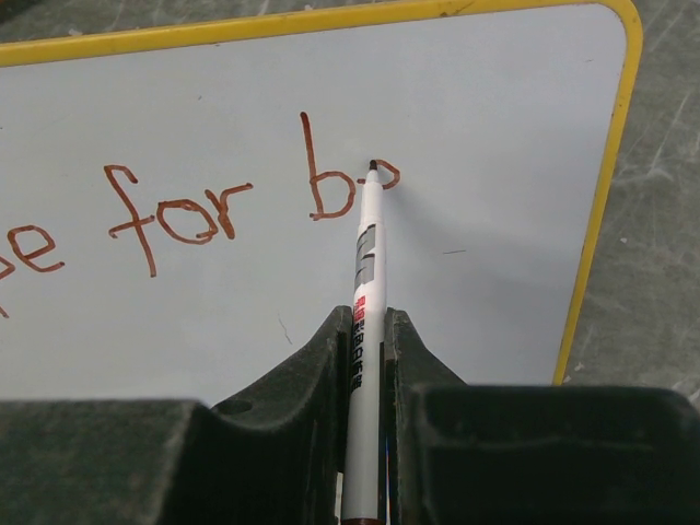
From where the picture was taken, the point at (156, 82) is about 16.6 centimeters away.
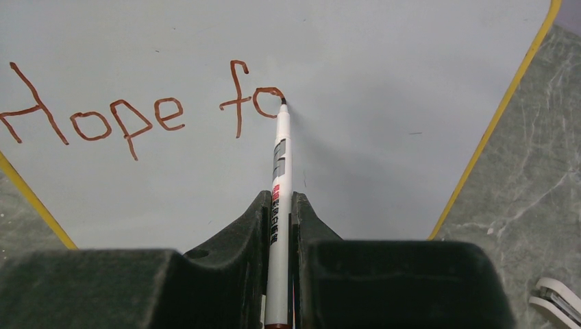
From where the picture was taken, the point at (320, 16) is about 16.2 centimeters away.
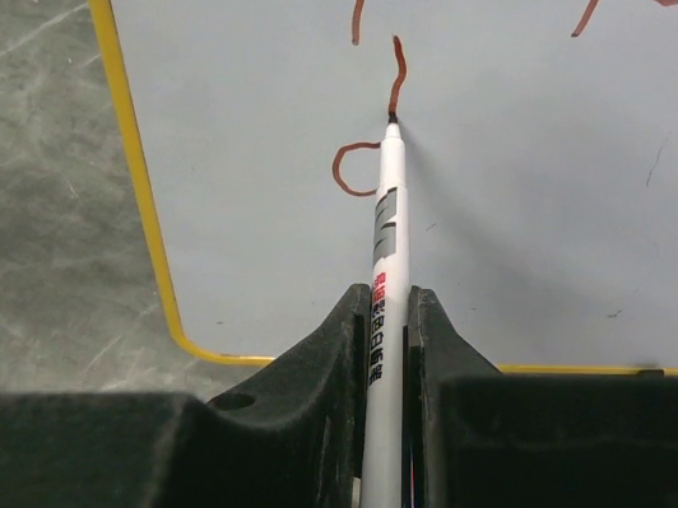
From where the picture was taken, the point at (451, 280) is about 24.3 centimeters away.
